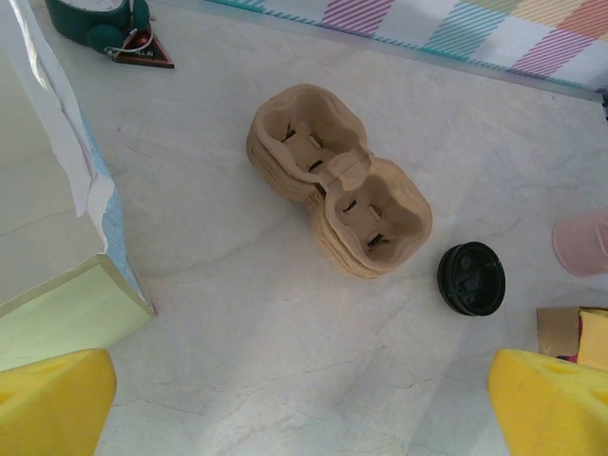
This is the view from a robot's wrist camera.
Which border of the frame, right or left, lies furthest from the takeout coffee?
A) right
B) left
B
If the robot shifts sideways to the camera's right, does it go toward or away from the takeout coffee?
A) away from
B) toward
B
If y grows downward from the top of the photo, does the tan two-cup cardboard carrier have a bigger y than the takeout coffee?
A) yes
B) no
B
Which has less clearance from the photo's bottom edge, the takeout coffee or the tan two-cup cardboard carrier?
A) the tan two-cup cardboard carrier
B) the takeout coffee
B
